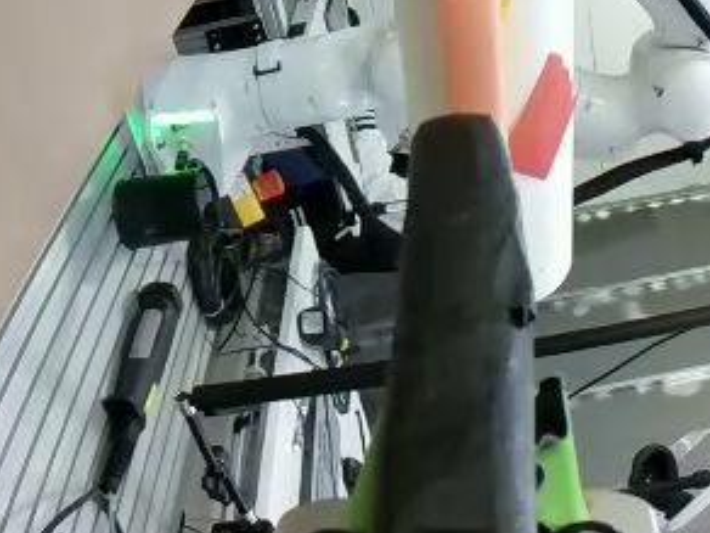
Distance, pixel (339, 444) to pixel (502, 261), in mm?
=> 1346 millimeters
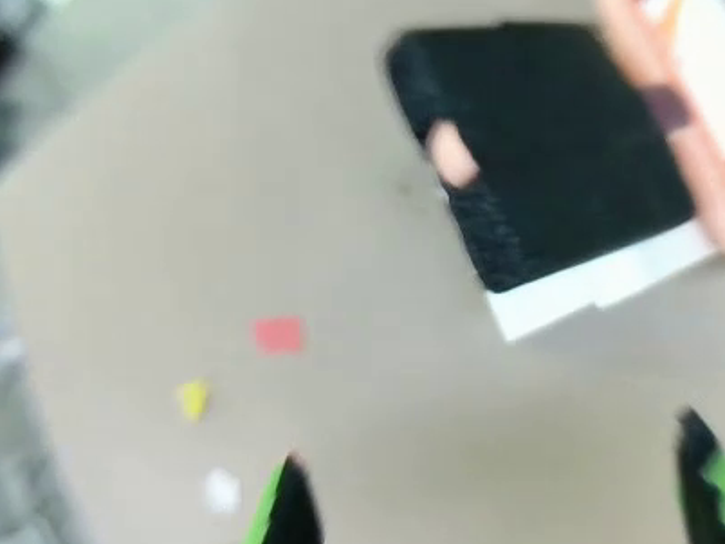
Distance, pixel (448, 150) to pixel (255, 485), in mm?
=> 263 millimeters
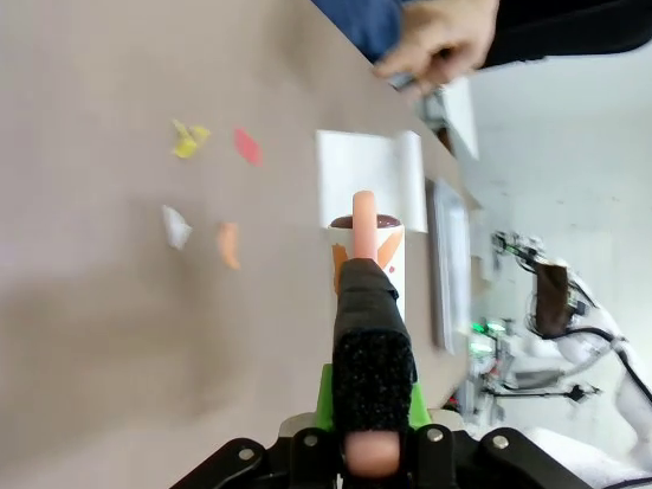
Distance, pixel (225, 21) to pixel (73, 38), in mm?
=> 149 millimeters
